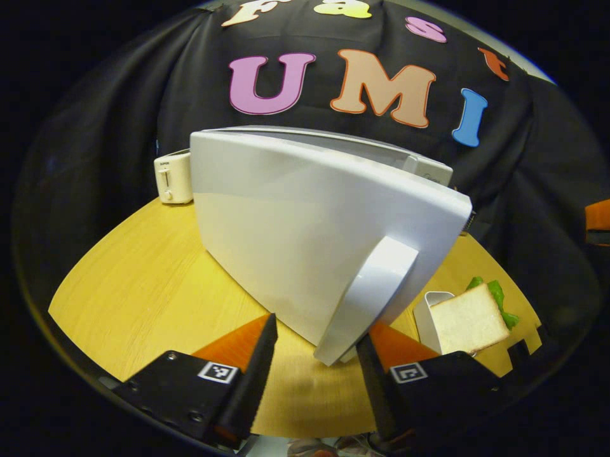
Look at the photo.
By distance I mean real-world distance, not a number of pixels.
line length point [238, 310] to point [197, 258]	0.155 metres
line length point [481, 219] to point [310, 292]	1.014 metres
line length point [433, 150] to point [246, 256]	0.750 metres
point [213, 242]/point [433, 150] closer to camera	Point [213, 242]
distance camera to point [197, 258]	0.351 metres
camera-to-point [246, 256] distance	0.225 metres
